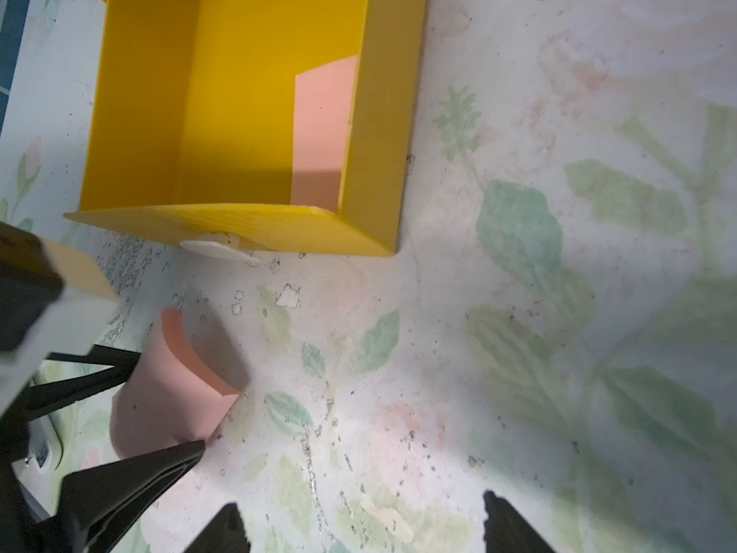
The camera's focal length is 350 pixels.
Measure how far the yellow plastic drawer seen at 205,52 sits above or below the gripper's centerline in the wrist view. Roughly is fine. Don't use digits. One hundred thirty-two millimetres up
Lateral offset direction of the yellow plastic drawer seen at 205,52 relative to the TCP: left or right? Left
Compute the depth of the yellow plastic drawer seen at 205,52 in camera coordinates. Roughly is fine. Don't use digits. Two hundred fifty-seven millimetres
